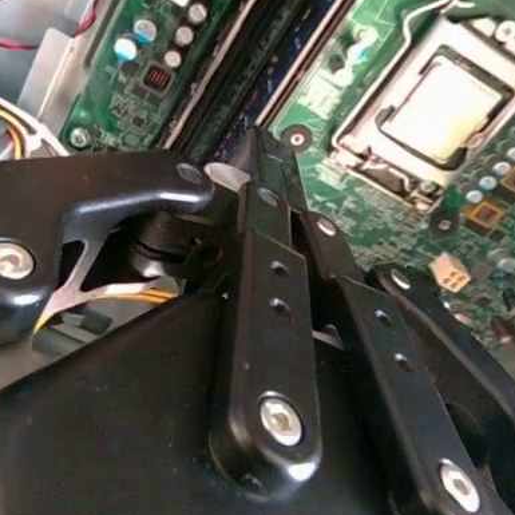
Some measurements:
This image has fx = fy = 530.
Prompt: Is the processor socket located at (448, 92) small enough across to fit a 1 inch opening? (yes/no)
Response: no

